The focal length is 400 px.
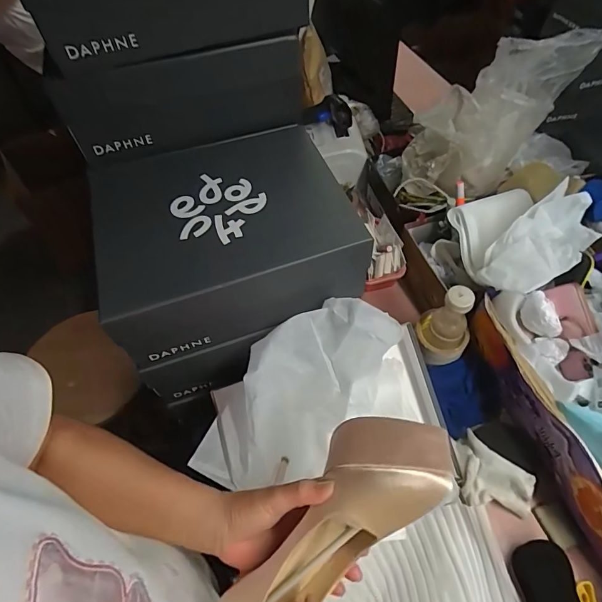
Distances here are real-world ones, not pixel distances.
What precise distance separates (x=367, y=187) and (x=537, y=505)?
2.298 ft

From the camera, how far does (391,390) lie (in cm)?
62.4

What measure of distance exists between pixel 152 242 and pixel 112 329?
105 millimetres

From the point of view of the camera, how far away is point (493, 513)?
1.952 feet

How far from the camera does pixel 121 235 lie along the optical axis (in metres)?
0.459

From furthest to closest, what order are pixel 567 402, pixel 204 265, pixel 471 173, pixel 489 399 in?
pixel 471 173
pixel 489 399
pixel 567 402
pixel 204 265

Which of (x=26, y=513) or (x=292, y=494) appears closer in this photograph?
(x=26, y=513)

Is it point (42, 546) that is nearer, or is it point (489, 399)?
point (42, 546)

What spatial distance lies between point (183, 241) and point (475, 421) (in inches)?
20.86

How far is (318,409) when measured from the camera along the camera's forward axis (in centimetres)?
52.0

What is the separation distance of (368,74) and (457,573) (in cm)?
120.5

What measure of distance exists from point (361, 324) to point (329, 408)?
4.79 inches

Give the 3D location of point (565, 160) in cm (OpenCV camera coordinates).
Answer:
(57.7, -30.8, 85.3)

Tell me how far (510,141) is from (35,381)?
81.4 cm

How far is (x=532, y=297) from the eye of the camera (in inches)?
23.42

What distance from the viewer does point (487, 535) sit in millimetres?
453

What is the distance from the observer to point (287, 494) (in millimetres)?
361

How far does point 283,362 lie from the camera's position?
0.484 m

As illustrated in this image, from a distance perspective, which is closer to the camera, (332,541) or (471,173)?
(332,541)

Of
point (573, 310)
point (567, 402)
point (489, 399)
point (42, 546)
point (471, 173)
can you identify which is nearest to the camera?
point (42, 546)

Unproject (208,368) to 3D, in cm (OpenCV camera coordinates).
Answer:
(-12.3, 8.8, 54.6)

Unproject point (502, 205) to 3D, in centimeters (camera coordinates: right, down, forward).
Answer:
(37.6, -17.9, 73.9)

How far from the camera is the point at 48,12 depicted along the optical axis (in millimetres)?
374
